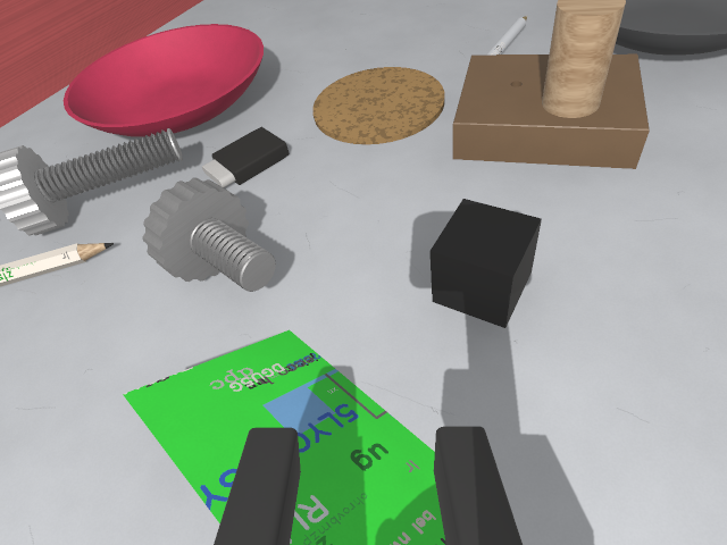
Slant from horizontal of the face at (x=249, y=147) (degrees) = 0
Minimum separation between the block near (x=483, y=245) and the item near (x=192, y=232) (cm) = 7
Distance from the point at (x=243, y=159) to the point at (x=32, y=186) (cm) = 11
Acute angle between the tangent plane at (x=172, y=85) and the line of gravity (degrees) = 89
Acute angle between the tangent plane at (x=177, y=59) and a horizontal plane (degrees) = 38
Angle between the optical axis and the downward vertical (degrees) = 41
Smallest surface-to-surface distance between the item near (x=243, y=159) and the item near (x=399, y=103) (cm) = 3
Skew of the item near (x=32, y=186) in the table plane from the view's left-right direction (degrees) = 21
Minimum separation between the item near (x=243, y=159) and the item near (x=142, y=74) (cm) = 3
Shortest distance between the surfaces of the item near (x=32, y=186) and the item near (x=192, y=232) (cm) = 6
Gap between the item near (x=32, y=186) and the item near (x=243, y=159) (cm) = 1
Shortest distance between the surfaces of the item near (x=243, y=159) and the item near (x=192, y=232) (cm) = 4
